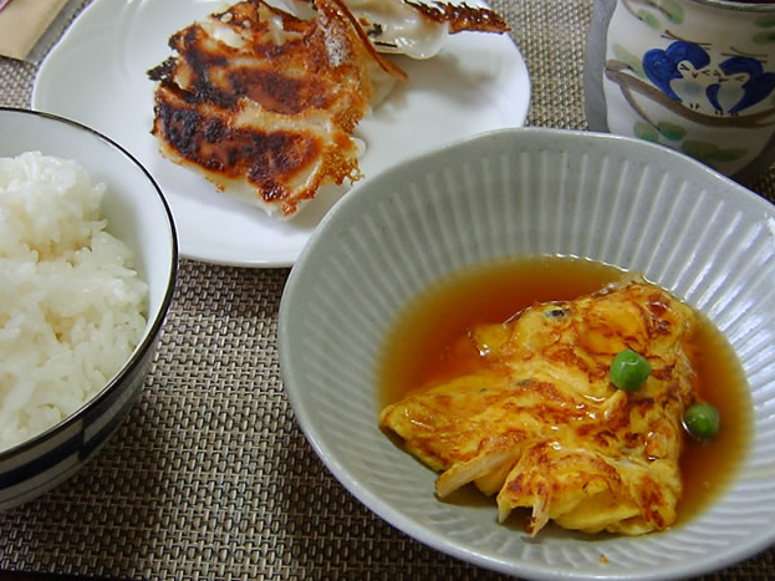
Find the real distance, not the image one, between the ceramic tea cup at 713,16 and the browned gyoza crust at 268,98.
13.9 cm

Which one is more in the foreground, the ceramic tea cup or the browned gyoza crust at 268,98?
the ceramic tea cup

